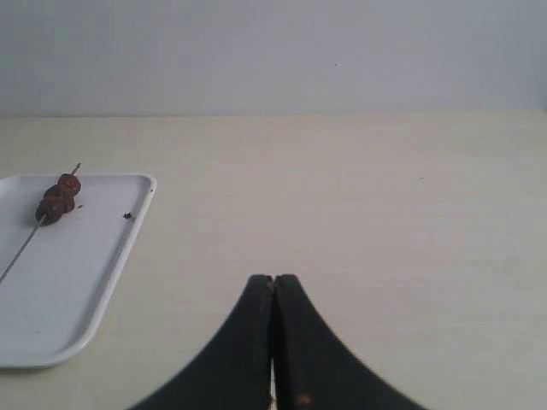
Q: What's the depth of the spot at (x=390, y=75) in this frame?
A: Around 62.2cm.
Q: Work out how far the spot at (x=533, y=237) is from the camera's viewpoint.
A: Around 42.8cm.
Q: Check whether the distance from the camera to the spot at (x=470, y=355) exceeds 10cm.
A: Yes.
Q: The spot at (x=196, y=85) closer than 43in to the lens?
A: Yes.
